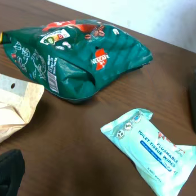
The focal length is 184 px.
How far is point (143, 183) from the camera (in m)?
0.236
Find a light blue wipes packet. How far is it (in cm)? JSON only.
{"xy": [151, 148], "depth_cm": 22.6}
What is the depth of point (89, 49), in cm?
31.3
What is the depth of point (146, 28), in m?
0.584
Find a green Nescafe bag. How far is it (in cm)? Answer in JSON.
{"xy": [79, 55], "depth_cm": 29.5}
